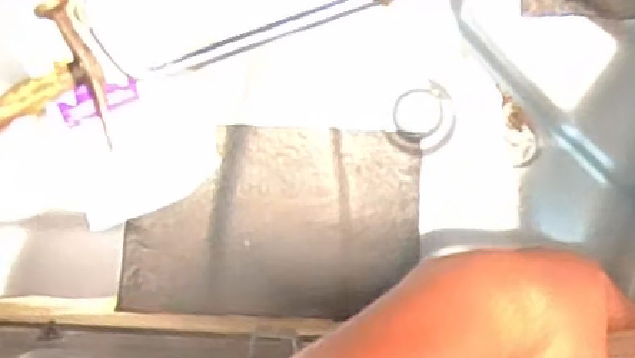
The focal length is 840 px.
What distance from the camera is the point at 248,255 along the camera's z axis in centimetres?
64.8

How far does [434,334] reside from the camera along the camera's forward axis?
34.6cm

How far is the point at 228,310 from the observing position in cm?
63.9

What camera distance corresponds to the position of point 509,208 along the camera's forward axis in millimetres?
654

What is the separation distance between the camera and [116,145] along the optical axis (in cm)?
63.8

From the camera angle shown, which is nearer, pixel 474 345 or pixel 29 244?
pixel 474 345

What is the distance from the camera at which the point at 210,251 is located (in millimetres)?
647

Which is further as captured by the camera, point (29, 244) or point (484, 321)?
point (29, 244)

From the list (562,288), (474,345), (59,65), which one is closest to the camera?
(474,345)

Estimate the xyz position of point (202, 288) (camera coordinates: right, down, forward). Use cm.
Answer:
(-8.8, 8.4, 63.9)

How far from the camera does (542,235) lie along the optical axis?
2.116 ft

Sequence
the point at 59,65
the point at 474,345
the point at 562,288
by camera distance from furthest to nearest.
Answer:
the point at 59,65
the point at 562,288
the point at 474,345

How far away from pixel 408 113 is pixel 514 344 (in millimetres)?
319

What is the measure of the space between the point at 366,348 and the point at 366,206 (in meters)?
0.33

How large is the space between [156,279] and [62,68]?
17.3cm

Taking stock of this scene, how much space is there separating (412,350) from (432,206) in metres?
0.34

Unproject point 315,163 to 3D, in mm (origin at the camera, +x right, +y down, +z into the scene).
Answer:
(-2, -12, 656)

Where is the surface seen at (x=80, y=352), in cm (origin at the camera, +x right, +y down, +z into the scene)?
(-15.3, 11.2, 53.8)

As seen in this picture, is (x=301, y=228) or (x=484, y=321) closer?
(x=484, y=321)

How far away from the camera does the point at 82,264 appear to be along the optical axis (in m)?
0.63

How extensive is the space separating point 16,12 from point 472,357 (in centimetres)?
43.4

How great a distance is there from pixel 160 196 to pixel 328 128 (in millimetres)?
141

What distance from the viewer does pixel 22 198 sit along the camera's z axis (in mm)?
618
